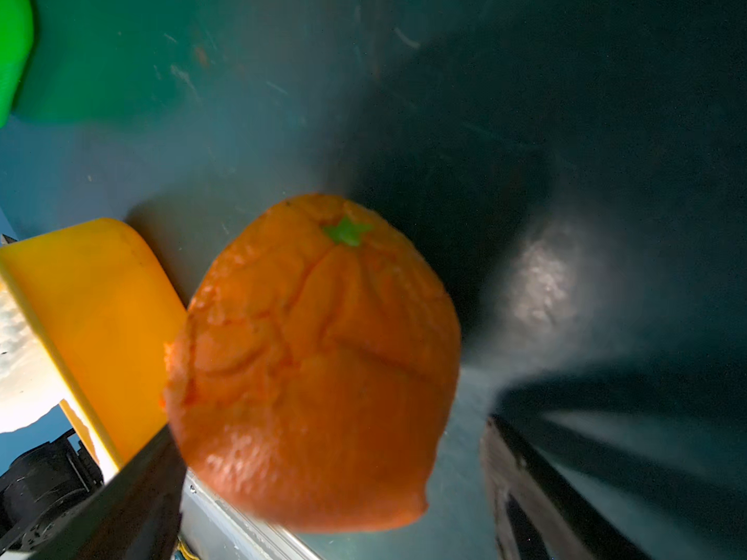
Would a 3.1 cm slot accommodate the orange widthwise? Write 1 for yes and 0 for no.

0

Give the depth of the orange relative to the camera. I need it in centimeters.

6.8 cm

